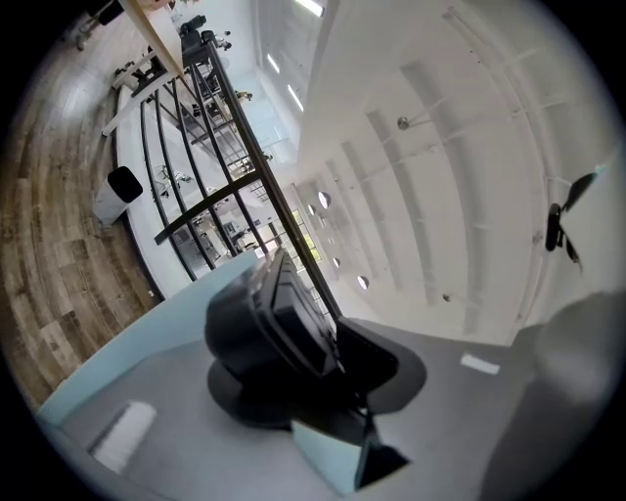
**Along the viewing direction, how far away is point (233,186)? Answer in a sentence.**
Seen from the camera, point (233,186) lies at a depth of 0.71 m.

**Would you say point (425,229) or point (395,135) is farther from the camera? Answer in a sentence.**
Between point (425,229) and point (395,135), the one lying at greater depth is point (425,229).

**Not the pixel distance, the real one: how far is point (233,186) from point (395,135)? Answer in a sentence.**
The distance from point (233,186) to point (395,135) is 3.12 m.

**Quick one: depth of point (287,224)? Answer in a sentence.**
The distance from the camera to point (287,224) comes out to 0.79 m.

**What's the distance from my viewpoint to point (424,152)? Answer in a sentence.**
The depth of point (424,152) is 1.88 m.

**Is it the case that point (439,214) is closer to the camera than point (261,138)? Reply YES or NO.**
YES

